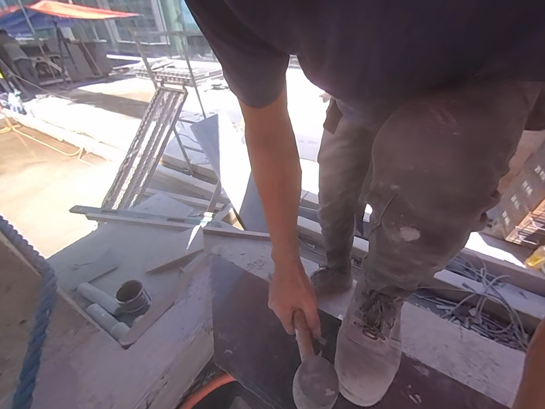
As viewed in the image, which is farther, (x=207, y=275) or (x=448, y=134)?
(x=207, y=275)

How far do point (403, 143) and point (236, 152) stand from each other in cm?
211.8

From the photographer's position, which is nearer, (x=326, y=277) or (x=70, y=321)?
(x=70, y=321)

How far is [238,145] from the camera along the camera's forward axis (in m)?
2.222

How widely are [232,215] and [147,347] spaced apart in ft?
6.989

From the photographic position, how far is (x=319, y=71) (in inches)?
8.99

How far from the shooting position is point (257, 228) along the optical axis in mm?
2201

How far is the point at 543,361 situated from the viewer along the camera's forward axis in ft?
0.827

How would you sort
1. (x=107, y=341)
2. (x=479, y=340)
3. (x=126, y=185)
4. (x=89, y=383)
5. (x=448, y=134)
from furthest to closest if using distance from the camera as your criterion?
(x=126, y=185), (x=479, y=340), (x=107, y=341), (x=89, y=383), (x=448, y=134)

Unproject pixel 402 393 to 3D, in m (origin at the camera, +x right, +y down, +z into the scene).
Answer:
(0.238, 0.346, 0.429)

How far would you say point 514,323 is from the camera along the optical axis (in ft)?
5.438

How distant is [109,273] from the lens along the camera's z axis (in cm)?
118.4

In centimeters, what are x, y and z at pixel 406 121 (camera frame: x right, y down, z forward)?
(11.1, -6.9, 19.3)

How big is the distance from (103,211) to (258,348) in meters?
1.539

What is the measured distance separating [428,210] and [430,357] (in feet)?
3.260

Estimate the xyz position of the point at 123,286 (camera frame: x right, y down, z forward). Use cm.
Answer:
(-61.4, 33.8, 96.9)

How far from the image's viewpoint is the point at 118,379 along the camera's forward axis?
488 millimetres

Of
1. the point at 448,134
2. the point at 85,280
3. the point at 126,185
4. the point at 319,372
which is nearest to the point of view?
the point at 448,134

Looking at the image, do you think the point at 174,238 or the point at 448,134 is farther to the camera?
the point at 174,238

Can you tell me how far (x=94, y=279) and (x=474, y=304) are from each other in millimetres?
2489

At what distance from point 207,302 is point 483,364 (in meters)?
1.024

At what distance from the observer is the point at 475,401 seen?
0.422 metres

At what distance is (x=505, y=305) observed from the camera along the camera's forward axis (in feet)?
5.495
